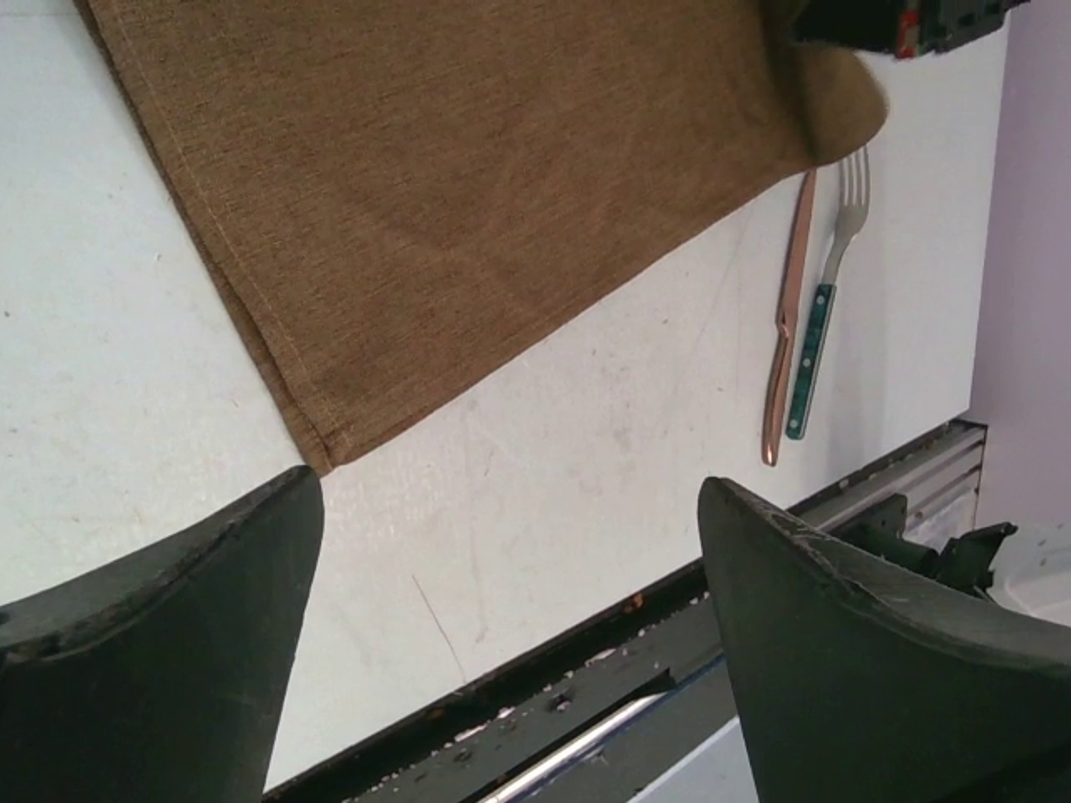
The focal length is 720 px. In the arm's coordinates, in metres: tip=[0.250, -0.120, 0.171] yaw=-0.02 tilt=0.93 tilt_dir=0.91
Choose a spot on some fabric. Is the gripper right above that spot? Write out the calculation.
Fabric: pixel (442, 159)
Where the gripper would land: (241, 391)
Gap right in the image ≈ 0.091 m
Gap up in the image ≈ 0.093 m
Image right, in the arm's axes = (cos(yaw), sin(yaw)) = (cos(-0.02), sin(-0.02)) = (1.000, -0.020)
Image up, in the arm's axes = (-sin(yaw), cos(yaw)) = (0.020, 1.000)
Move = gap right × image right + gap up × image up = 0.091 × (1.000, -0.020) + 0.093 × (0.020, 1.000) = (0.093, 0.091) m
Target = tip + move = (0.250, -0.120) + (0.093, 0.091) = (0.343, -0.029) m
Length of the move = √(0.093² + 0.091²) = 0.130 m
Lined up (within 0.02 m)? 0.130 ≥ 0.02, so no
